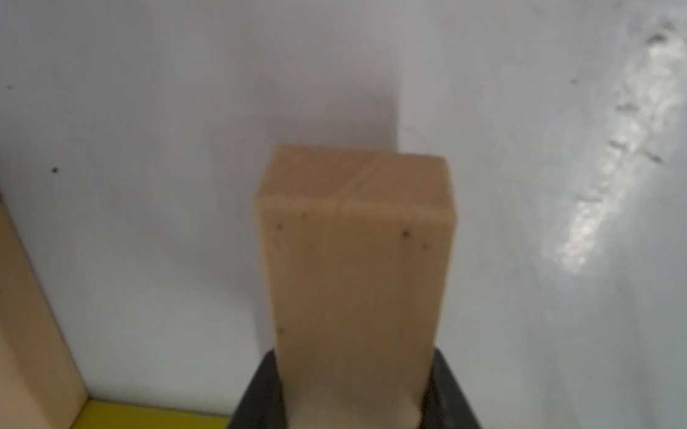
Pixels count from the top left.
- Is the surface at column 184, row 114 located more distant from the camera compared to the surface at column 50, row 293? Yes or no?
= no
- Hey, which is nearer the camera, the surface at column 542, row 206 or the surface at column 660, row 366?
= surface at column 542, row 206
- Can you tell how far the surface at column 293, row 91 is from the camera (cm)? Number only.
= 7.6
- Compared with the surface at column 228, row 115, is the surface at column 131, row 382 closer to the camera? Yes or no?
= no
- How long would a straight line from the surface at column 131, row 382 to the surface at column 293, row 91 be (cm)? Number only.
= 10.7
